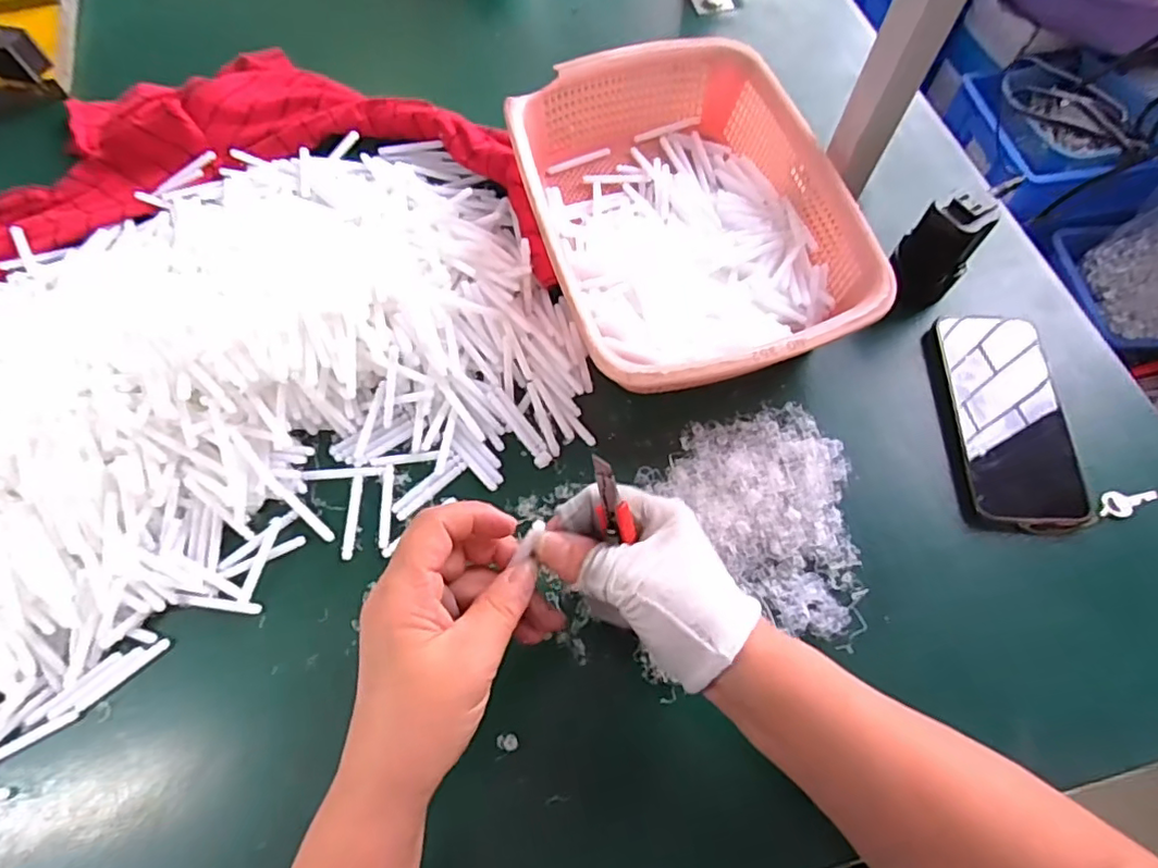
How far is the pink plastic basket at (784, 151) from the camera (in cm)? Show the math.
Edges: (629, 46), (763, 369)
Real size ≈ 26.9 cm
Apparent size = √((763 - 629)² + (369 - 46)²) = 350 px
Focal length ≈ 610 px
Depth = focal length · real size / apparent size = 610 · 26.9 / 350 = 46.9 cm
